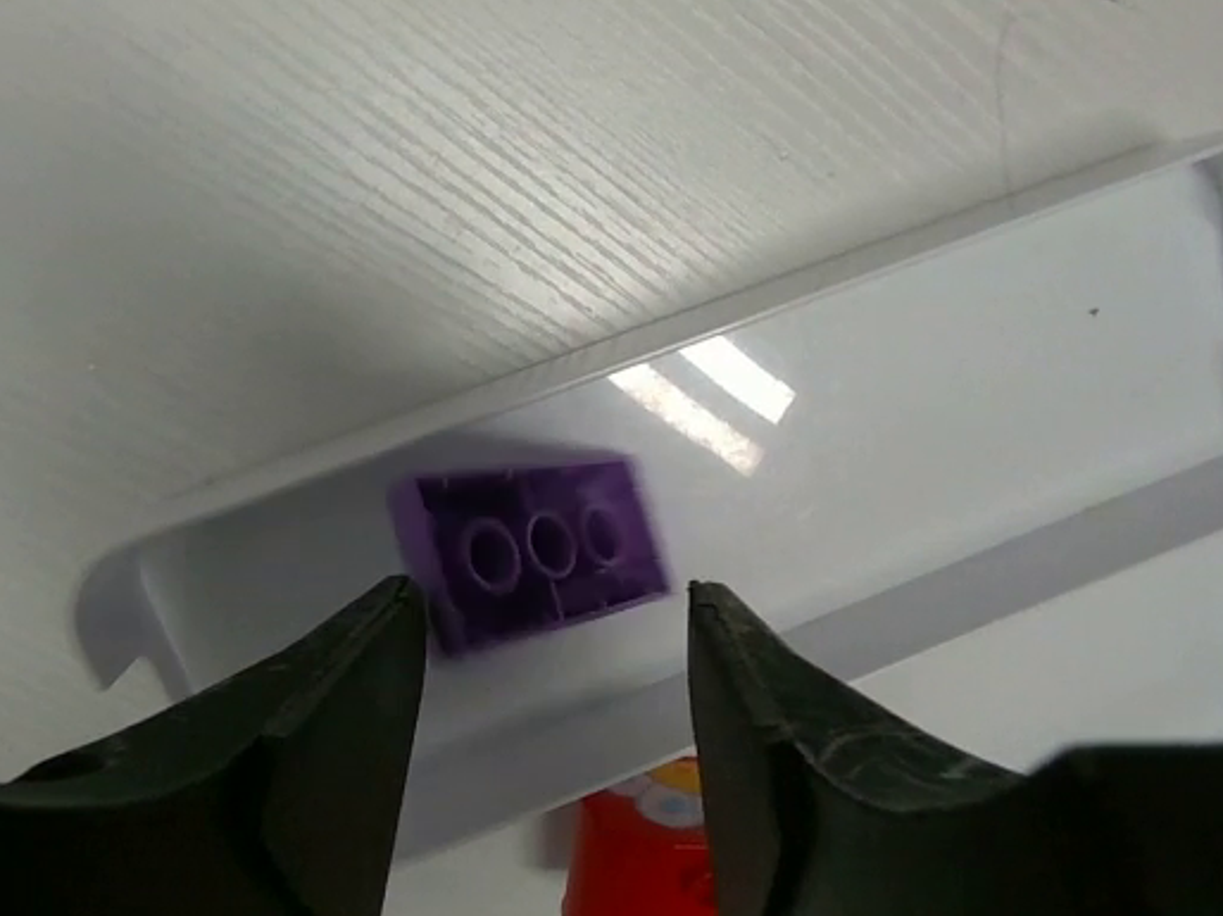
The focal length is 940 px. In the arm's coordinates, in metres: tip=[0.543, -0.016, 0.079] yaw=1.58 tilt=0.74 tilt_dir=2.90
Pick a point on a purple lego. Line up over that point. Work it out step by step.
Purple lego: pixel (517, 553)
Spot straight below the gripper: (524, 555)
Offset right in the picture ~ -0.002 m
Offset up in the picture ~ 0.000 m
Picture right, in the arm's axes = (cos(yaw), sin(yaw)) = (cos(1.58), sin(1.58)) = (-0.009, 1.000)
Picture up, in the arm's axes = (-sin(yaw), cos(yaw)) = (-1.000, -0.009)
Move = offset right * picture right + offset up * picture up = -0.002 * (-0.009, 1.000) + 0.000 * (-1.000, -0.009) = (0.000, -0.002) m
New position = tip + move = (0.543, -0.016) + (0.000, -0.002) = (0.543, -0.018) m
Length of the move = sqrt(0.000**2 + (-0.002)**2) = 0.002 m
Lined up before the move (within 0.02 m)? 0.002 < 0.02, so yes
